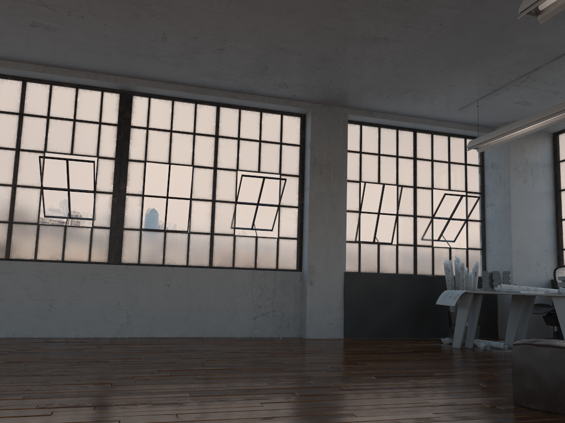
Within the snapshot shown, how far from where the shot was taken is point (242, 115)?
6855mm

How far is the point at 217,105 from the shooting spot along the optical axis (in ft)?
22.1

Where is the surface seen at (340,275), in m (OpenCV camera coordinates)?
(0.80, 0.70, 6.74)

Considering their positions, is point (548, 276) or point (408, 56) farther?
point (548, 276)

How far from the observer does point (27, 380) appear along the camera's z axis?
3358 millimetres

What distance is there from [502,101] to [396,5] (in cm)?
292

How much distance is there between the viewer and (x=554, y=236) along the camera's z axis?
7418 millimetres

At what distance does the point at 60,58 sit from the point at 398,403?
17.2ft

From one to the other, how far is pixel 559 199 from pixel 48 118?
24.0 feet

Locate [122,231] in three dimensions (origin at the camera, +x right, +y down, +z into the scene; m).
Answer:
(-2.03, 0.08, 6.21)

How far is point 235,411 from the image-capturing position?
2732 millimetres

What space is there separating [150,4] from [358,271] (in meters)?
4.40

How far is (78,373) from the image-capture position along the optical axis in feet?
12.0

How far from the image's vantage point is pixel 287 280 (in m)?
6.70

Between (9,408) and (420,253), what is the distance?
5992 millimetres

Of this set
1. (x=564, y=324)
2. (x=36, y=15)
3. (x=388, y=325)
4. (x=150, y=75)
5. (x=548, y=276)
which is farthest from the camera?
(x=548, y=276)

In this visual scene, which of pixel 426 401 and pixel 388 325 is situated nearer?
pixel 426 401

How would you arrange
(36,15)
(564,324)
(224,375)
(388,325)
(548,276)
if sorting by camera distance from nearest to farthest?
(224,375)
(564,324)
(36,15)
(388,325)
(548,276)

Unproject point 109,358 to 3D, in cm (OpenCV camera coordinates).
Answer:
(-155, 120, 438)

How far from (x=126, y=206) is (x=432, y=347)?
13.8ft

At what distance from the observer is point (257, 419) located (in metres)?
2.57

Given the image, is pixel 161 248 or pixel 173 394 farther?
pixel 161 248

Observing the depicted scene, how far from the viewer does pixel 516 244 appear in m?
7.20
